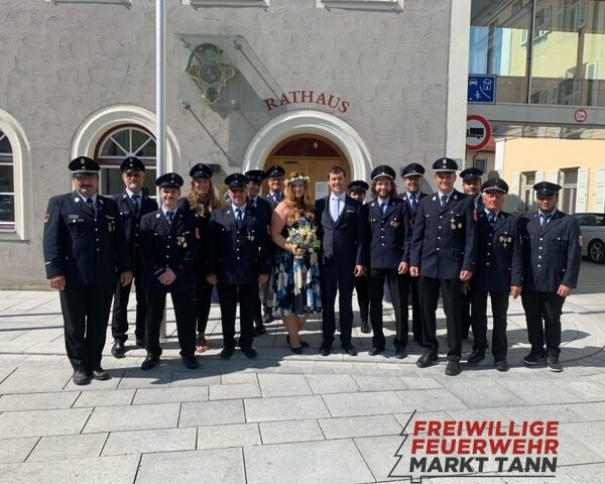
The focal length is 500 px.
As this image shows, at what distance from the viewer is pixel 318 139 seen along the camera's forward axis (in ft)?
29.5

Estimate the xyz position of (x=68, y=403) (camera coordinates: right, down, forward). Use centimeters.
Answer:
(-201, 139, 429)

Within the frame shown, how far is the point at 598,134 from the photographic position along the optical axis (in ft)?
50.9

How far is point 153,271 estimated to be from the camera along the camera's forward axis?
498 centimetres

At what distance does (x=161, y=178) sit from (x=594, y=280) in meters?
11.0

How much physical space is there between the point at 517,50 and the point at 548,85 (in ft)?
3.74

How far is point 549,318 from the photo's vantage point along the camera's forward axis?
5.37m

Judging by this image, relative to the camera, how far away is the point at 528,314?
5492mm

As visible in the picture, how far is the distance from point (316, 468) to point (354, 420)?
82 centimetres

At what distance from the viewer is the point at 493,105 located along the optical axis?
11.9m

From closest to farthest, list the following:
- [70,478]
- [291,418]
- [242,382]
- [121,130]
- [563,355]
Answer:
[70,478] < [291,418] < [242,382] < [563,355] < [121,130]

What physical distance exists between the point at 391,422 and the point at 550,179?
2466cm

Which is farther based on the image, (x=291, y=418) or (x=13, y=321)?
(x=13, y=321)

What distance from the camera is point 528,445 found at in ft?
11.8

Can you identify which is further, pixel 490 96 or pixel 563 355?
pixel 490 96

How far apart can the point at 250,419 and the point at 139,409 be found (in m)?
0.96

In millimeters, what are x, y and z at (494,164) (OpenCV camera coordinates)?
(12955, -5203, 33656)

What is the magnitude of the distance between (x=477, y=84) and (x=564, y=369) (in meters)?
5.82

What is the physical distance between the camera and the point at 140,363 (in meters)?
5.38

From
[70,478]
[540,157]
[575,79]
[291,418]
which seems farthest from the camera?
[540,157]

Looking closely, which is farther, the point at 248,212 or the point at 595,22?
the point at 595,22

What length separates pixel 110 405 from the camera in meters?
4.26

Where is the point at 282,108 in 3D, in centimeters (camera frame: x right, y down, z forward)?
(-34, -228, 852)
